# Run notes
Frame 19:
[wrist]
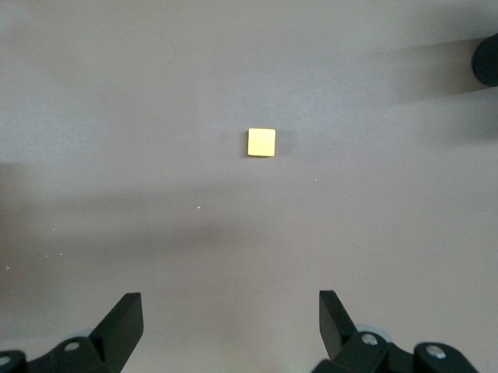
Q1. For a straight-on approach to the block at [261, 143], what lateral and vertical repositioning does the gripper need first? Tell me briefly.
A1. Adjust 0.03 m right and 0.10 m up.

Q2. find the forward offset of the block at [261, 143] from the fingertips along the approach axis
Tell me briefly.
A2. Approx. 0.41 m.

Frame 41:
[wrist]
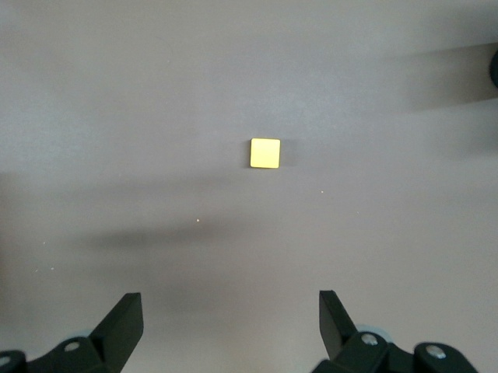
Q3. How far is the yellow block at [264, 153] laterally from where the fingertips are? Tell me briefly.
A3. 0.04 m right, more or less.

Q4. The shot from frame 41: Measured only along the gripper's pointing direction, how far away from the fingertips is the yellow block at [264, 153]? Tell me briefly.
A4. 0.37 m in the pointing direction.

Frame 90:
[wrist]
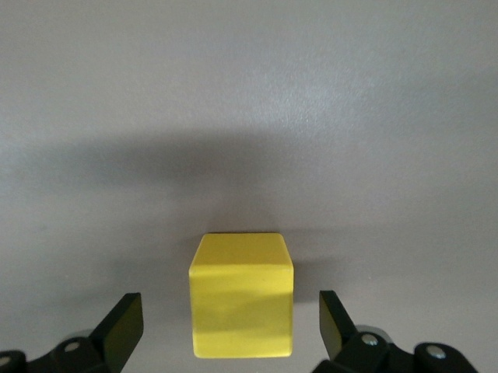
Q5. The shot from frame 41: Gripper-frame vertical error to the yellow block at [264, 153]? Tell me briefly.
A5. 0.08 m up.

